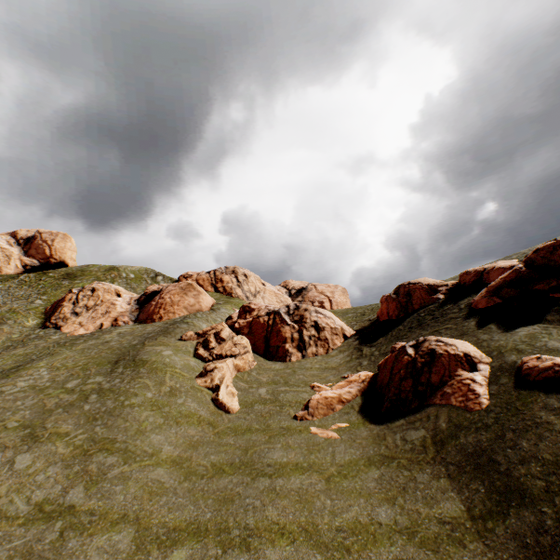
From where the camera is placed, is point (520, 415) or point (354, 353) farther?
point (354, 353)

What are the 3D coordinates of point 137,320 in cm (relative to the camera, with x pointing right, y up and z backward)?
(-1770, -512, -3671)

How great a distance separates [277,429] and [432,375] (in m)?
8.37

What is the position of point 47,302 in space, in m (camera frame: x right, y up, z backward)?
(-36.22, -3.69, -46.17)

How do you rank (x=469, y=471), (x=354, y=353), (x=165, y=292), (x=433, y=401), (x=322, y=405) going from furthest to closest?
(x=165, y=292)
(x=354, y=353)
(x=322, y=405)
(x=433, y=401)
(x=469, y=471)

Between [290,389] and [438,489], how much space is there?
12.0m

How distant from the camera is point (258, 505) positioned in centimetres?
1062

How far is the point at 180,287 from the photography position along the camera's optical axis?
122 feet

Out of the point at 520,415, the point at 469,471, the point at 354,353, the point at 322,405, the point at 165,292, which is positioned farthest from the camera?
the point at 165,292

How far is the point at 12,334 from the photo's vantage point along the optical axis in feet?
114

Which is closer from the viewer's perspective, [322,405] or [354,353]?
[322,405]

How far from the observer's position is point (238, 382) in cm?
2213

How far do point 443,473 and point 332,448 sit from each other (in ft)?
15.3

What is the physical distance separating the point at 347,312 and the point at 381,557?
3857 centimetres

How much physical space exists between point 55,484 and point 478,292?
87.8 ft

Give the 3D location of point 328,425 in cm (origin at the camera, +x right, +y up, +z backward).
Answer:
(255, -766, -1553)

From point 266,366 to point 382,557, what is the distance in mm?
18666

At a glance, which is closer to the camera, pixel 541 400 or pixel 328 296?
pixel 541 400

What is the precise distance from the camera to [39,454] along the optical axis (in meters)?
13.9

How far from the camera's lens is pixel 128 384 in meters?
19.2

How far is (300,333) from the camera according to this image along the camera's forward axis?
2892 cm

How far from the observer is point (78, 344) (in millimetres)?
28317

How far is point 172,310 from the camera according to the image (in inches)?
1371
